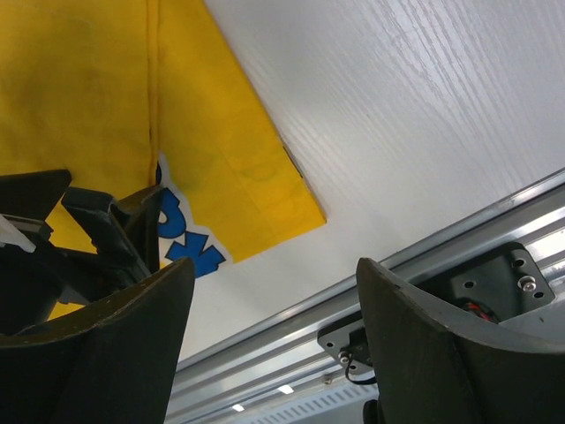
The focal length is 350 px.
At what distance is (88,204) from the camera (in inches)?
6.42

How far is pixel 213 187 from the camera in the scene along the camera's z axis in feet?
0.899

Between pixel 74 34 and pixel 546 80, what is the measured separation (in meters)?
0.302

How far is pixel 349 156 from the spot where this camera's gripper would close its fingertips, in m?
0.128

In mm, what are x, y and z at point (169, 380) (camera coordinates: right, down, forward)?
(-38, 55, 114)

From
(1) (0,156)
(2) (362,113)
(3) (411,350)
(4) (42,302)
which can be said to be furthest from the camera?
(1) (0,156)

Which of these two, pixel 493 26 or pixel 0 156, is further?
pixel 0 156

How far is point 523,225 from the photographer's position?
259mm

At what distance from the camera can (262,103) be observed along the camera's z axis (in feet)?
0.775

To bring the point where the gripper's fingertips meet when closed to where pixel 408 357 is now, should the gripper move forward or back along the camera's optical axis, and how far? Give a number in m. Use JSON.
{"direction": "back", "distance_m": 0.059}

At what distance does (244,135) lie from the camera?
24.9 centimetres

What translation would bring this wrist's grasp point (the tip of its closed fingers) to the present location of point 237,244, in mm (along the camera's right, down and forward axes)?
(-35, 5, 151)

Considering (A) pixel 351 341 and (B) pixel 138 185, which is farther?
(A) pixel 351 341

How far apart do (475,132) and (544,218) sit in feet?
0.300

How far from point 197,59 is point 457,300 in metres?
0.280

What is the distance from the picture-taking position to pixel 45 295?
181 millimetres

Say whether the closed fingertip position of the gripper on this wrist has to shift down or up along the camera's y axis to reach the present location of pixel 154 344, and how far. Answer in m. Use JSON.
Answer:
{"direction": "down", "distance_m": 0.018}

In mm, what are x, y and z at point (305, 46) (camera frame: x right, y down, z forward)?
(14, -105, 214)

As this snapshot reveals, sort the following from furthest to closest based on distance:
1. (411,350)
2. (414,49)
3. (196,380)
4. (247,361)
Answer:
(196,380), (247,361), (414,49), (411,350)

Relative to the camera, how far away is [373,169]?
0.826 feet

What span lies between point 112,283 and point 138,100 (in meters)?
0.128

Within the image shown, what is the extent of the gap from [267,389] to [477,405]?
1.272ft

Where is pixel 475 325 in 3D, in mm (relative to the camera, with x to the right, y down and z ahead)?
(44, 25, 78)

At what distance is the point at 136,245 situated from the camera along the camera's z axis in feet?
0.761

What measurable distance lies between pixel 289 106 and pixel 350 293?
0.179 m

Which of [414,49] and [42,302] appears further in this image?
[414,49]

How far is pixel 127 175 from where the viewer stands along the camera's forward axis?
0.275 m
